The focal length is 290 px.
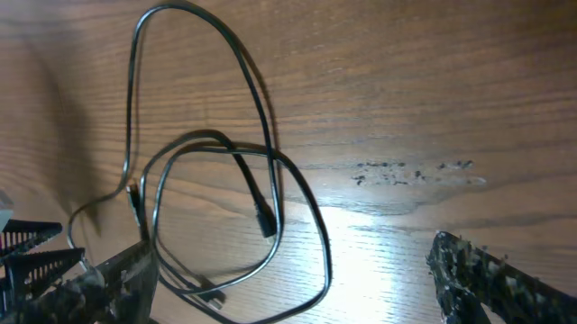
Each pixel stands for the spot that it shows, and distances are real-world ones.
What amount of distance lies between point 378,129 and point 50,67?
37.6cm

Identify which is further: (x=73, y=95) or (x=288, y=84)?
(x=73, y=95)

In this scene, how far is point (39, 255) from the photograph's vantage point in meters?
0.303

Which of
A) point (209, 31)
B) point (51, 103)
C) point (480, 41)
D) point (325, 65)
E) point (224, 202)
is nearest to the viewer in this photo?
point (480, 41)

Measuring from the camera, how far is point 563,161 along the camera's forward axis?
0.162 m

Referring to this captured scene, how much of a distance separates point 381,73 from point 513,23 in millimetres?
72

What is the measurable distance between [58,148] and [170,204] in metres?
0.192

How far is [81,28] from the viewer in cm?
30.2

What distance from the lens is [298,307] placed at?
264 millimetres

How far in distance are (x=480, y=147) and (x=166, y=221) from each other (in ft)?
0.957

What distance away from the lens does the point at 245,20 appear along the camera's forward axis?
0.224 meters

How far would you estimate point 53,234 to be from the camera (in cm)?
37.4

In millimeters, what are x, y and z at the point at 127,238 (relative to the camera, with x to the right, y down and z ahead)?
(-191, 93, 350)

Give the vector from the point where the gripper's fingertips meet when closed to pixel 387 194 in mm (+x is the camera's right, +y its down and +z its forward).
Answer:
(72, -10, 113)

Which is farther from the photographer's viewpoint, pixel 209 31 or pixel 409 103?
pixel 209 31

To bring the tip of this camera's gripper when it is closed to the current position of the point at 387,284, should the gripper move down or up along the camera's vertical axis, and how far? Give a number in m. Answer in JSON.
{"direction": "down", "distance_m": 0.061}

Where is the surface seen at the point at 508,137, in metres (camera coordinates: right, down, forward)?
(0.131, -0.014, 0.171)

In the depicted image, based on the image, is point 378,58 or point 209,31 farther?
point 209,31

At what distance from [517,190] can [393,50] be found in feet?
0.373

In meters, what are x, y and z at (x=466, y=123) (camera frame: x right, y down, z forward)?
(0.111, -0.023, 0.178)

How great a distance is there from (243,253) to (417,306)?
0.153 m

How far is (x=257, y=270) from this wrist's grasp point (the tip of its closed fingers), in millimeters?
192

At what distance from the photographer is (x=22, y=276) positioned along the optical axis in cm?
28.5

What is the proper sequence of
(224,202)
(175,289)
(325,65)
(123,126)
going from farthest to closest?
(175,289) → (123,126) → (224,202) → (325,65)

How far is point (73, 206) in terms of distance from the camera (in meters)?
0.385

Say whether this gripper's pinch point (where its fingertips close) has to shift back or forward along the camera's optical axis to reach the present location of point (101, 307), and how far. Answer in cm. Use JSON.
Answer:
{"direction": "back", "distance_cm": 2.2}

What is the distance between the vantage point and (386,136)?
199 millimetres
